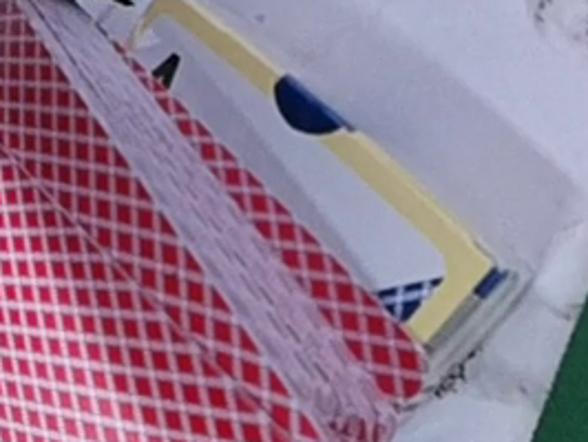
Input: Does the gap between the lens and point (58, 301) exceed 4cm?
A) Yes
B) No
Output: A) Yes
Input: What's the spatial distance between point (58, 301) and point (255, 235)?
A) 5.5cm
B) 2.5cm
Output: B) 2.5cm
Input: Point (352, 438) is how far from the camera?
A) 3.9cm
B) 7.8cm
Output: B) 7.8cm
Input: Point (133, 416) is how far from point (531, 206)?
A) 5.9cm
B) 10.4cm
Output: A) 5.9cm
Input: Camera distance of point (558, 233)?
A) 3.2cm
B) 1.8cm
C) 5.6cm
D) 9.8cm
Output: D) 9.8cm
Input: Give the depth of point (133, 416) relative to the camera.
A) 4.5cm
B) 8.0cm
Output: B) 8.0cm
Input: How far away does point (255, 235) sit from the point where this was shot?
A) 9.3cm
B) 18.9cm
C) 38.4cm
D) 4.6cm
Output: A) 9.3cm
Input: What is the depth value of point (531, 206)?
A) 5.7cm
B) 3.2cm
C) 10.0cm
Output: C) 10.0cm
